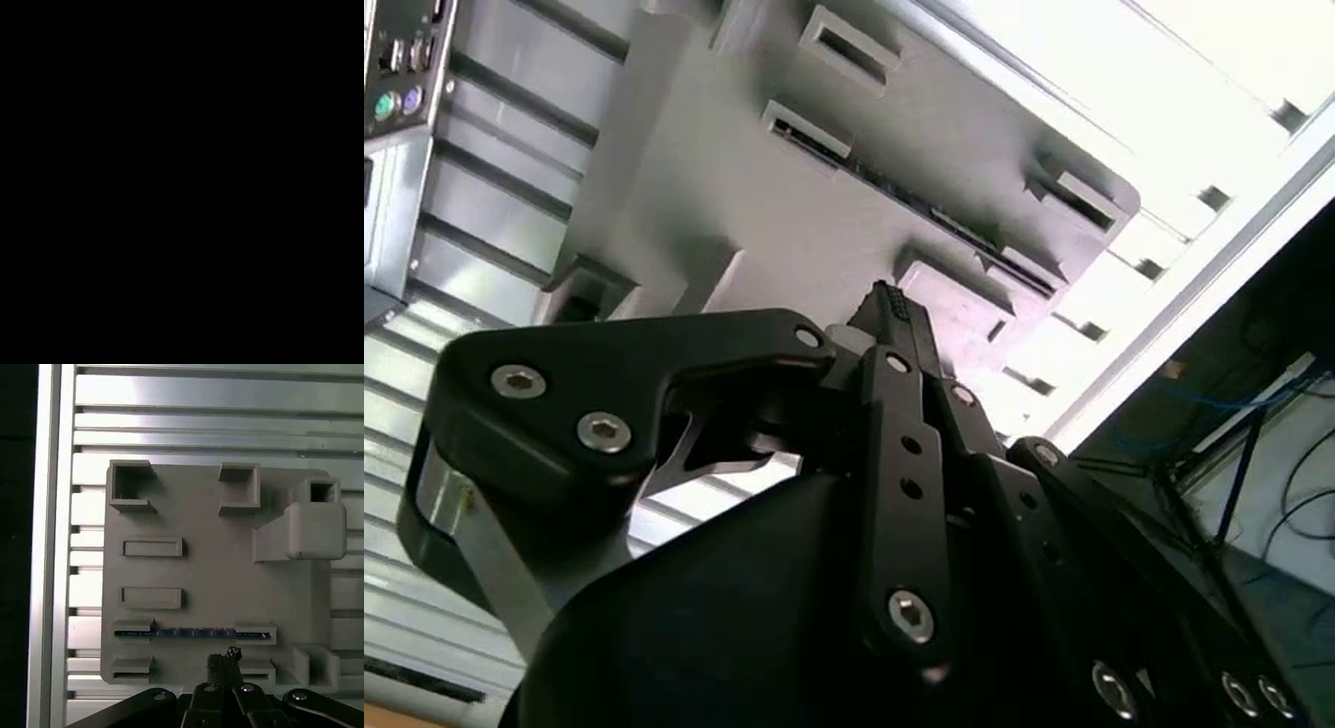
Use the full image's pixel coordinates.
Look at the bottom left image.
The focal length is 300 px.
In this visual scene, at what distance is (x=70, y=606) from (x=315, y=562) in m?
0.240

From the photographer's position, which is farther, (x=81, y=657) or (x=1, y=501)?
(x=1, y=501)

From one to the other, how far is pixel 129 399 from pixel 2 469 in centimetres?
102.6

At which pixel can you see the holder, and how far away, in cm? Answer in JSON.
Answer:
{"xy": [212, 569], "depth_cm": 28.3}

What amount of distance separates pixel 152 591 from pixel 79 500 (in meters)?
0.115

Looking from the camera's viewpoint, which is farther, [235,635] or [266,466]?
[266,466]

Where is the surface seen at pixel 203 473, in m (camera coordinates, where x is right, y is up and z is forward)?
(0.021, 0.069, 0.287)

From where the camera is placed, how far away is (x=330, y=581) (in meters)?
0.280

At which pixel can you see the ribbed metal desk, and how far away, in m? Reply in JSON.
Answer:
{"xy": [227, 418], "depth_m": 0.298}

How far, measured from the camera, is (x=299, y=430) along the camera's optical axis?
0.964ft

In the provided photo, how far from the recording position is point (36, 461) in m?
0.303

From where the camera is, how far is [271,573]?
281mm

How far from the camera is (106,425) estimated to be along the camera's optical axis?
0.304 m

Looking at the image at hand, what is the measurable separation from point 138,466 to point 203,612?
14.3 centimetres

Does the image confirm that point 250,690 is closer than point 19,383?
Yes

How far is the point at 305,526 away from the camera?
0.475 ft

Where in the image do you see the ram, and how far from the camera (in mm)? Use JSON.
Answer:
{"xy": [190, 631], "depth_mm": 269}

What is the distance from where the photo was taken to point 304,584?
280 millimetres

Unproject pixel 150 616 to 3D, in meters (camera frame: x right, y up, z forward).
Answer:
(-0.029, -0.066, 0.283)

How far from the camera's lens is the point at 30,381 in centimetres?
114.9
